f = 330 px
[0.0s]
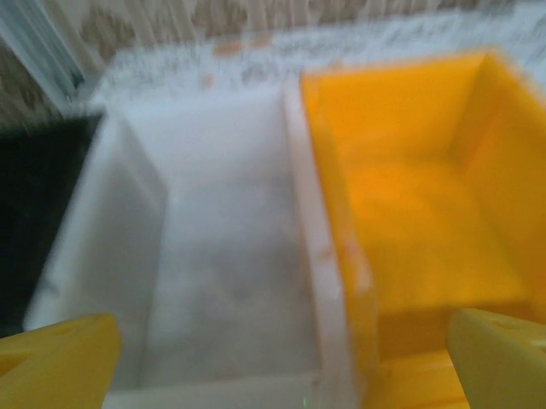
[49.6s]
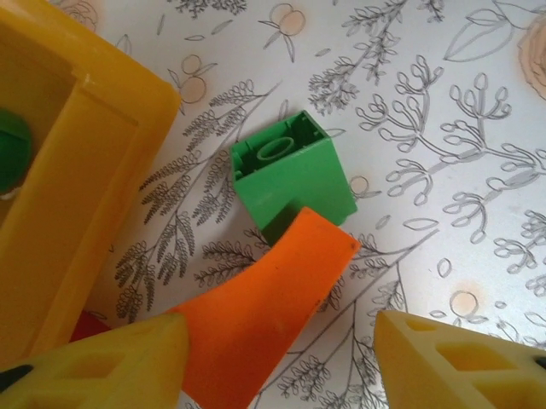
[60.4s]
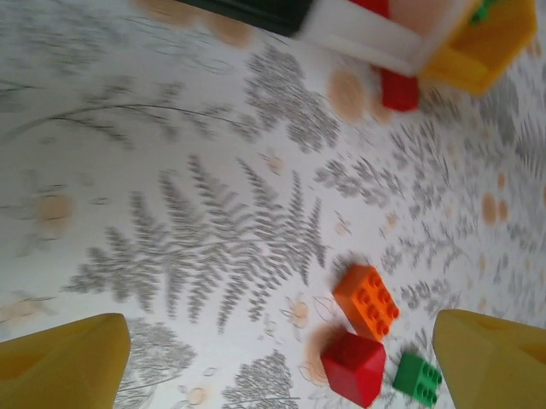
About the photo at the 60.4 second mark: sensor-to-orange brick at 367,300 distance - 23.1 cm.
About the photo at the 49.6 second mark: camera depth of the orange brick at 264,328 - 8.9 cm.
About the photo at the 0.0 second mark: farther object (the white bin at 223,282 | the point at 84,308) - The white bin at 223,282.
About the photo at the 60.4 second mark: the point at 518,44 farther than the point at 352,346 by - 6.9 cm.
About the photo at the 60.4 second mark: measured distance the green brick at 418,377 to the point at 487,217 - 22.7 cm.
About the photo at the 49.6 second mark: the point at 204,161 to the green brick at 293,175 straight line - 4.8 cm.
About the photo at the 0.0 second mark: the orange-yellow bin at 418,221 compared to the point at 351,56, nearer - The orange-yellow bin at 418,221.
